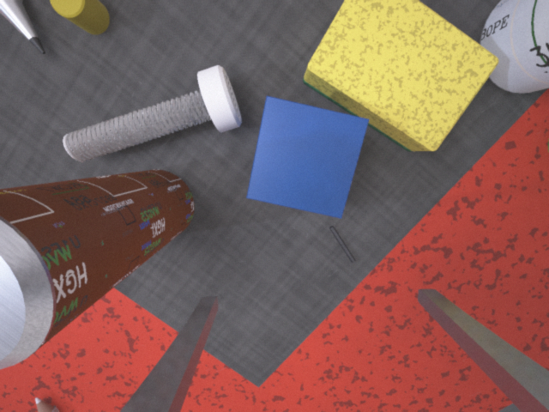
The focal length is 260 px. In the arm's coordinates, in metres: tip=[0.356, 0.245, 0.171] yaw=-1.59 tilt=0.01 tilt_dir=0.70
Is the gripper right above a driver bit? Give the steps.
Driver bit: at (342, 244)
Spot straight below the gripper: (298, 229)
Error right in the image ≈ 0.034 m
Error up in the image ≈ -0.012 m
Image right, in the arm's axes = (cos(yaw), sin(yaw)) = (cos(-1.59), sin(-1.59)) = (-0.019, -1.000)
Image up, in the arm's axes = (-sin(yaw), cos(yaw)) = (1.000, -0.019)
Move = error right × image right + error up × image up = 0.034 × (-0.019, -1.000) + (-0.012) × (1.000, -0.019) = (-0.013, -0.034) m
Goal = tip + move = (0.356, 0.245) + (-0.013, -0.034) = (0.343, 0.211) m
Length of the move = √((-0.013)² + (-0.034)²) = 0.036 m
Lined up (within 0.02 m)? 0.036 ≥ 0.02, so no
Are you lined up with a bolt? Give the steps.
Bolt: at (160, 118)
Spot straight below the gripper: (298, 229)
Error right in the image ≈ -0.087 m
Error up in the image ≈ 0.084 m
Image right, in the arm's axes = (cos(yaw), sin(yaw)) = (cos(-1.59), sin(-1.59)) = (-0.019, -1.000)
Image up, in the arm's axes = (-sin(yaw), cos(yaw)) = (1.000, -0.019)
Move = error right × image right + error up × image up = -0.087 × (-0.019, -1.000) + 0.084 × (1.000, -0.019) = (0.086, 0.085) m
Goal = tip + move = (0.356, 0.245) + (0.086, 0.085) = (0.442, 0.330) m
Length of the move = √(0.086² + 0.085²) = 0.121 m
Lined up (within 0.02 m)? 0.121 ≥ 0.02, so no
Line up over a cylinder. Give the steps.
Cylinder: at (84, 14)
Spot straight below the gripper: (298, 229)
Error right in the image ≈ -0.128 m
Error up in the image ≈ 0.148 m
Image right, in the arm's axes = (cos(yaw), sin(yaw)) = (cos(-1.59), sin(-1.59)) = (-0.019, -1.000)
Image up, in the arm's axes = (-sin(yaw), cos(yaw)) = (1.000, -0.019)
Move = error right × image right + error up × image up = -0.128 × (-0.019, -1.000) + 0.148 × (1.000, -0.019) = (0.150, 0.125) m
Goal = tip + move = (0.356, 0.245) + (0.150, 0.125) = (0.506, 0.370) m
Length of the move = √(0.150² + 0.125²) = 0.195 m
Already lined up (within 0.02 m)? 0.195 ≥ 0.02, so no
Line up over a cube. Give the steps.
Cube: at (305, 157)
Spot straight below the gripper: (298, 229)
Error right in the image ≈ 0.001 m
Error up in the image ≈ 0.057 m
Image right, in the arm's axes = (cos(yaw), sin(yaw)) = (cos(-1.59), sin(-1.59)) = (-0.019, -1.000)
Image up, in the arm's axes = (-sin(yaw), cos(yaw)) = (1.000, -0.019)
Move = error right × image right + error up × image up = 0.001 × (-0.019, -1.000) + 0.057 × (1.000, -0.019) = (0.057, -0.002) m
Goal = tip + move = (0.356, 0.245) + (0.057, -0.002) = (0.413, 0.243) m
Length of the move = √(0.057² + (-0.002)²) = 0.057 m
Already lined up (within 0.02 m)? 0.057 ≥ 0.02, so no
